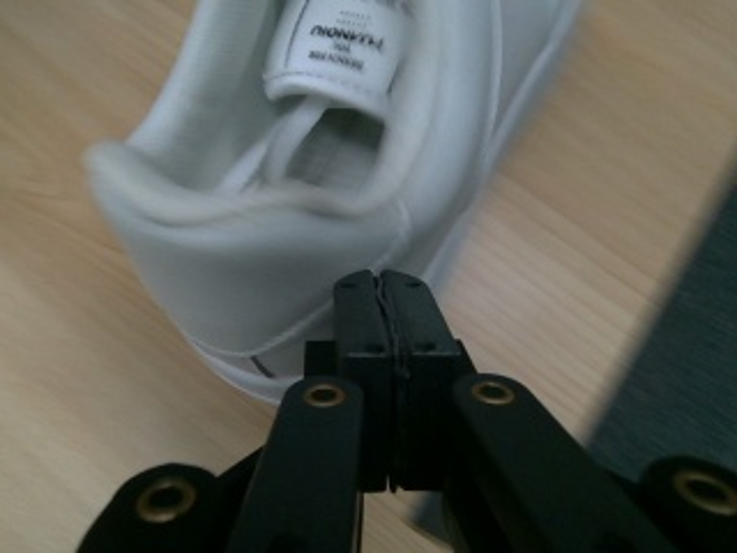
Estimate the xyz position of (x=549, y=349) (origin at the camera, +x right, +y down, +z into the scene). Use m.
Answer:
(0.075, 0.030, 0.215)

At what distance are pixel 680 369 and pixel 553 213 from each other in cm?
86.3

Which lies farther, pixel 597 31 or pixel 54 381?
pixel 597 31

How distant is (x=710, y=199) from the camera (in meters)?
0.252

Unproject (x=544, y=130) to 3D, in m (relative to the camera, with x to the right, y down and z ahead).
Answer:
(0.084, -0.070, 0.246)

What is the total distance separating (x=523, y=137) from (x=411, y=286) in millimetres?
173

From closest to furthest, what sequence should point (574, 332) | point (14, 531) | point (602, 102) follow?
point (14, 531)
point (574, 332)
point (602, 102)

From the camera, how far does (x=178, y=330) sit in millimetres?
187

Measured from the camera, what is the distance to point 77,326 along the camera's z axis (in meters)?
0.180

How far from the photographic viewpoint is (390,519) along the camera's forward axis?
0.187 m

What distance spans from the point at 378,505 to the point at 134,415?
9.6 cm

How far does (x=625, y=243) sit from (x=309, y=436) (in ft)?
0.715

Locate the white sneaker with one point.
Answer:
[307, 183]

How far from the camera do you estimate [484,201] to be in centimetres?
22.9

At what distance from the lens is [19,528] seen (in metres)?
0.158

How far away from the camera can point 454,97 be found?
0.138 metres

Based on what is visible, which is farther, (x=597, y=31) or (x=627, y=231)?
(x=597, y=31)

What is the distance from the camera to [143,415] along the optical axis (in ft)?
0.578
